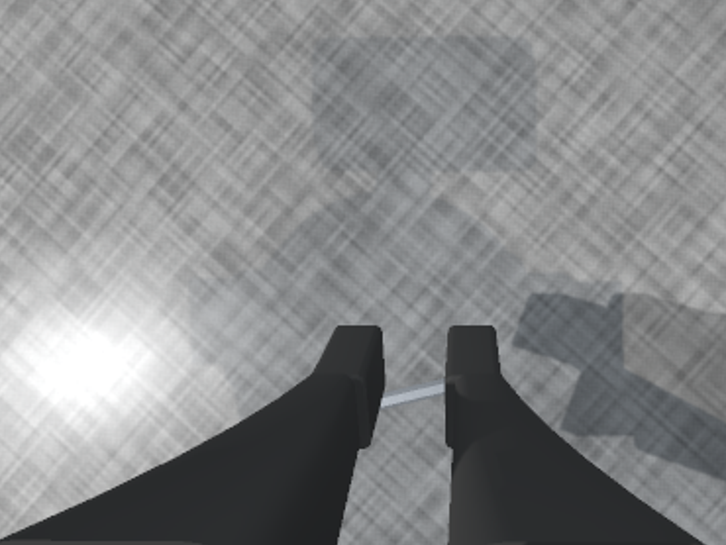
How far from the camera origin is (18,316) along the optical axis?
0.181 meters

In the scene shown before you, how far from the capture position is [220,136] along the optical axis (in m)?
0.170

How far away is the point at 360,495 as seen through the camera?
15.4cm

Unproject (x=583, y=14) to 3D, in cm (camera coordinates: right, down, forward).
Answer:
(6.3, -7.3, 14.7)

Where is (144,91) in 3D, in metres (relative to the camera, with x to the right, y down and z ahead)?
(-0.062, -0.052, 0.176)

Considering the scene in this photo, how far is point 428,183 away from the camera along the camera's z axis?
15.5cm

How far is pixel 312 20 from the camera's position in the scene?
0.542ft

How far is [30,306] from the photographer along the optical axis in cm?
18.0

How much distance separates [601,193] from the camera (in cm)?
14.3

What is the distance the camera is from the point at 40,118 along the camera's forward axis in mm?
182

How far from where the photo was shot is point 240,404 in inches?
6.45
